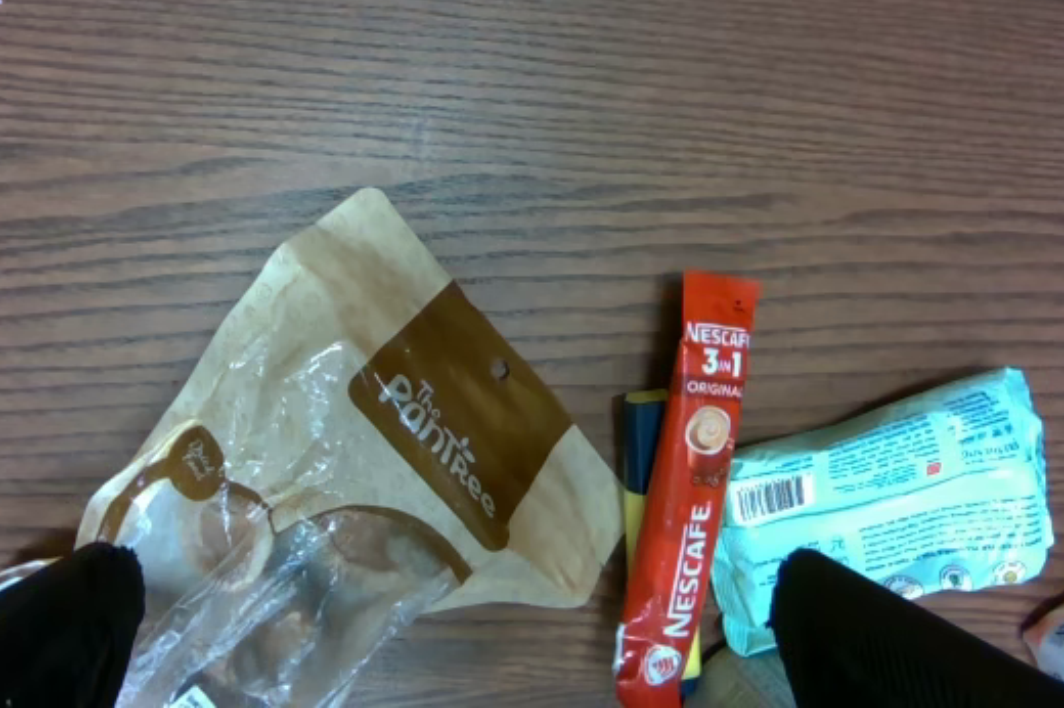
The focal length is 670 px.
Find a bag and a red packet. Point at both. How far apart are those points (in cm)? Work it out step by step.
Bag: pixel (367, 483), depth ≈ 20.6 cm
Red packet: pixel (690, 479), depth ≈ 22.5 cm
Difference in the image plane ≈ 10.7 cm
Depth difference = 22.5 - 20.6 = 1.9 cm
Total distance = √(difference in the image plane² + depth difference²) = √(10.7² + 1.9²) = 10.9 cm
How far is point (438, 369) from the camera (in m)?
0.21
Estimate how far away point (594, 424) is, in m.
0.25
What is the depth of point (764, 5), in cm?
23.6
